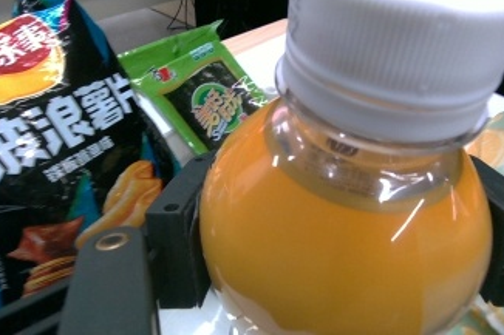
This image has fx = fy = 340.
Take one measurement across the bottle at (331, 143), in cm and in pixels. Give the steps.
Real span ≈ 4.9 cm
Endpoints: (240, 127), (473, 168)
Span in pixels = sqrt((473 - 240)^2 + (168 - 127)^2) = 237 px
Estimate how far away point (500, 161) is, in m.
0.245
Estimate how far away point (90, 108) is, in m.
0.168
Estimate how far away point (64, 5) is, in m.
0.176
